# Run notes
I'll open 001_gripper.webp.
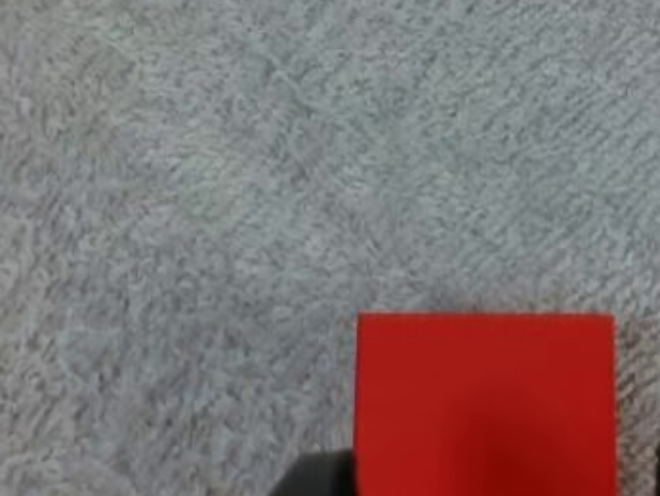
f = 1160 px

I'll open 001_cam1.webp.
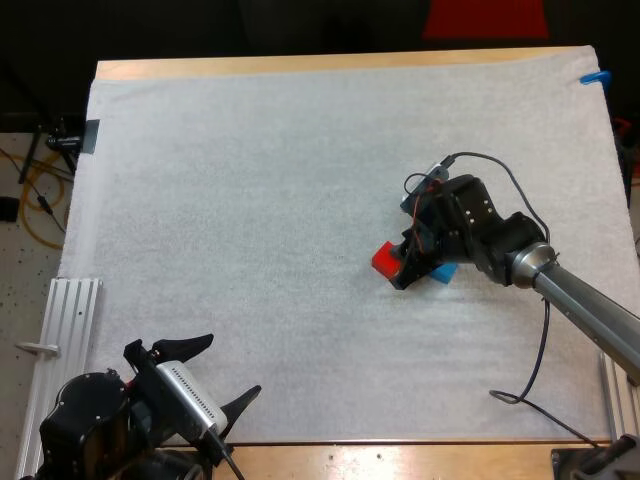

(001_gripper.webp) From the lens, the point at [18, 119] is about 218 mm away.
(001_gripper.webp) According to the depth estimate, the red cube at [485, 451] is 163 mm from the camera.
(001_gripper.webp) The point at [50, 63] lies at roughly 220 mm from the camera.
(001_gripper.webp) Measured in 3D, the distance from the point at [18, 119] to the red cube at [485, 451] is 109 mm.
